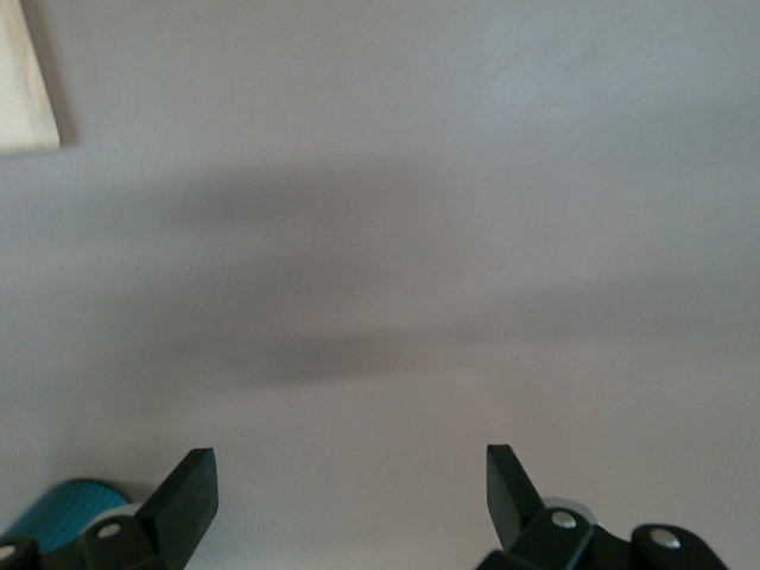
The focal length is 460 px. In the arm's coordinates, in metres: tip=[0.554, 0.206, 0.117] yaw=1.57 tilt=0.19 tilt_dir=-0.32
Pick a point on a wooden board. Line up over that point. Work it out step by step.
Wooden board: pixel (27, 124)
Going straight down, the gripper lands at: (374, 328)
Error right in the picture ≈ -0.184 m
Error up in the picture ≈ 0.119 m
Picture right, in the arm's axes = (cos(yaw), sin(yaw)) = (cos(1.57), sin(1.57)) = (0.001, 1.000)
Picture up, in the arm's axes = (-sin(yaw), cos(yaw)) = (-1.000, 0.001)
Move = error right · picture right + error up · picture up = -0.184 · (0.001, 1.000) + 0.119 · (-1.000, 0.001) = (-0.119, -0.184) m
Goal = tip + move = (0.554, 0.206) + (-0.119, -0.184) = (0.435, 0.022) m
Length of the move = √((-0.119)² + (-0.184)²) = 0.219 m
Lined up to begin with (within 0.02 m)? 0.219 ≥ 0.02, so no
